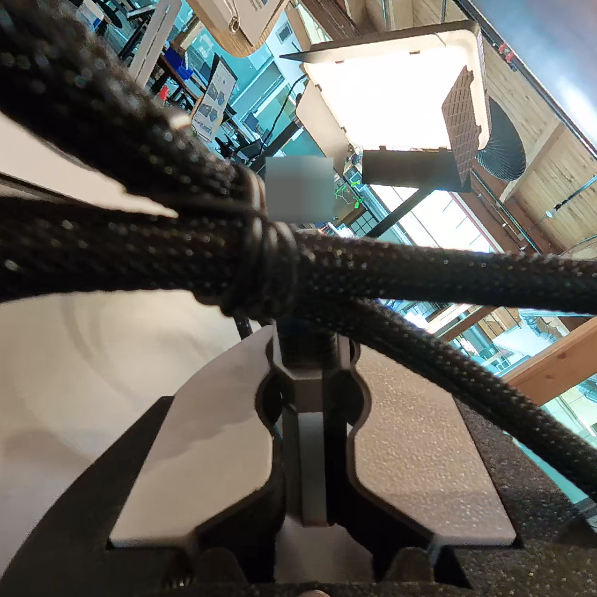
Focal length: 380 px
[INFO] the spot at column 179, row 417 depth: 8.5 cm.
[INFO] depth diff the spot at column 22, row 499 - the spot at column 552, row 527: 6.2 cm.
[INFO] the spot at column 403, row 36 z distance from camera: 55.3 cm.
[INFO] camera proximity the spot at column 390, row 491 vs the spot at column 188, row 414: The spot at column 390, row 491.
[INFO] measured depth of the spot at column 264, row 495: 6.5 cm.
